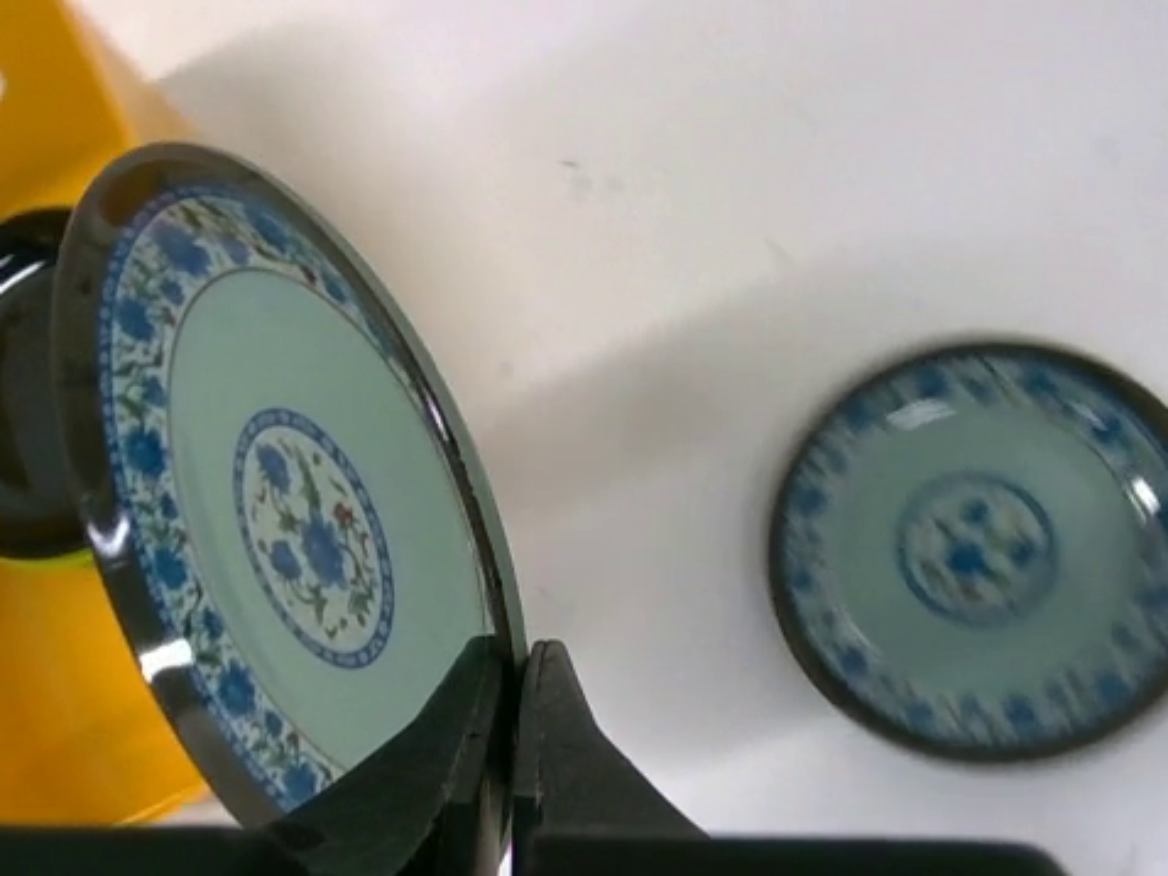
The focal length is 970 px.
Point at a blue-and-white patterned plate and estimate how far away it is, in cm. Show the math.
Pixel: (1000, 554)
Endpoints: (999, 343), (999, 759)
Size in the image = 759 − 343 = 416 px
Actual size ≈ 14.7 cm
Depth = focal length × actual size / size in the image = 970 × 14.7 / 416 = 34.3 cm
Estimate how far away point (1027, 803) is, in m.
0.336
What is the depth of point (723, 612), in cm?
36.6
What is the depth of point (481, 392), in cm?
39.6
